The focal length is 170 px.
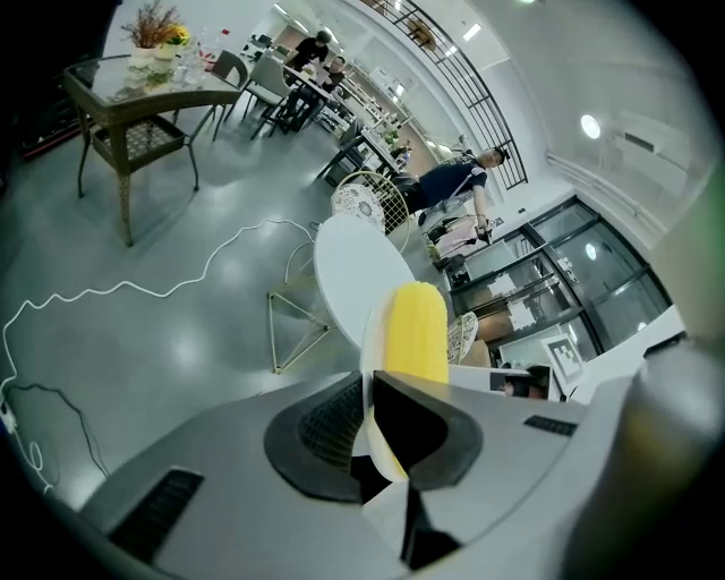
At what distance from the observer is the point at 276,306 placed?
884 millimetres

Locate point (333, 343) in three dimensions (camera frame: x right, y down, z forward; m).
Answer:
(-0.195, 0.351, 1.058)

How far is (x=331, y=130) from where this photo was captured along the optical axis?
291.1cm

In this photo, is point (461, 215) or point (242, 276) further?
point (461, 215)

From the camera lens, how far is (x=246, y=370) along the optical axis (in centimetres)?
64.1

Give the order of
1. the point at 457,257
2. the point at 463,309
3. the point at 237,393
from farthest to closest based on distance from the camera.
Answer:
the point at 457,257 > the point at 463,309 > the point at 237,393

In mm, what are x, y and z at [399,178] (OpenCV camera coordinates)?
(420, -1327, 1838)

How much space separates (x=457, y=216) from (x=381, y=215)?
4.280 metres

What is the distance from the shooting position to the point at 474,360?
2.436 metres

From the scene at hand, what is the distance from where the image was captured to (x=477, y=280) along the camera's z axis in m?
3.844

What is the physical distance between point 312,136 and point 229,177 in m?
2.217

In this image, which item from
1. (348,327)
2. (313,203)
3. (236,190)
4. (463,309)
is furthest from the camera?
(463,309)

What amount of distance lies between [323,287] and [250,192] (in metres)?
1.244

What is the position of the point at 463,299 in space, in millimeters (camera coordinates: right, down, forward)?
(2466, 269, 3913)

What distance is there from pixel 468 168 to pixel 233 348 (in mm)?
2053

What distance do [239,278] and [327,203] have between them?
4.222 feet

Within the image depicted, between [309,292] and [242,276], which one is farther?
[309,292]

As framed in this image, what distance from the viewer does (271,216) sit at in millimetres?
1095

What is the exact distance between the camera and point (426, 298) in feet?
0.447

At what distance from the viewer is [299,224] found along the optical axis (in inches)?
50.22

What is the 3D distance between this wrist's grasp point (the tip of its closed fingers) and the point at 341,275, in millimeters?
298

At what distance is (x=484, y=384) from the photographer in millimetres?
135

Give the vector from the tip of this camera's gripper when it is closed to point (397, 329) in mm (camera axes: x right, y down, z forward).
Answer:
(17, -22, 19)

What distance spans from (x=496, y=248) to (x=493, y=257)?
313mm

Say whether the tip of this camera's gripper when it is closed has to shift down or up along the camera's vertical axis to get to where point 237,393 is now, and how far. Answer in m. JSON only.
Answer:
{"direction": "down", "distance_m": 0.396}

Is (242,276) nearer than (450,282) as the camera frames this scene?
Yes

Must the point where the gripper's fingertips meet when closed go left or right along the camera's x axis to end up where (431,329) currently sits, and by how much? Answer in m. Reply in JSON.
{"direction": "right", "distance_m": 0.045}
